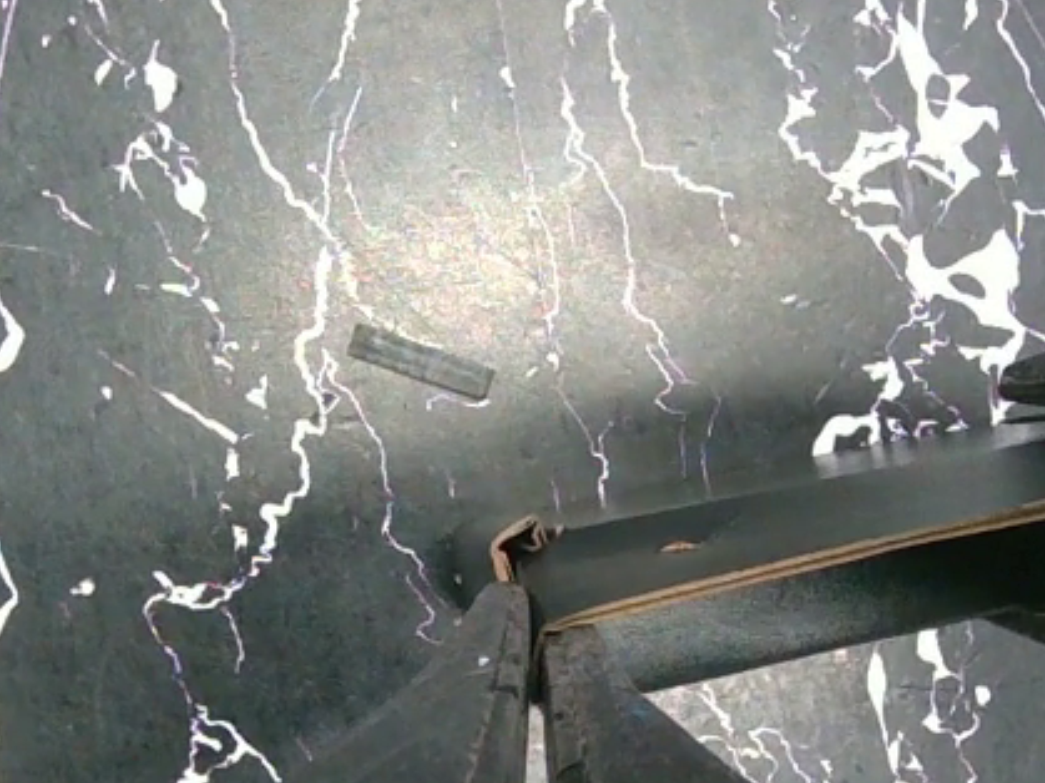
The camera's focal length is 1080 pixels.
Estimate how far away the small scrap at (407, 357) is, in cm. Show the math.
True size ≈ 3.0 cm
Edge pixels: (351, 338), (490, 386)
Size in pixels = √((490 - 351)² + (386 - 338)²) = 147 px
Depth = focal length · true size / size in pixels = 1080 · 3.0 / 147 = 22.0 cm
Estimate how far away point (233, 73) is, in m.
0.215
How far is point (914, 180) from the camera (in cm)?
24.0
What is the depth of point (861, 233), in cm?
23.9
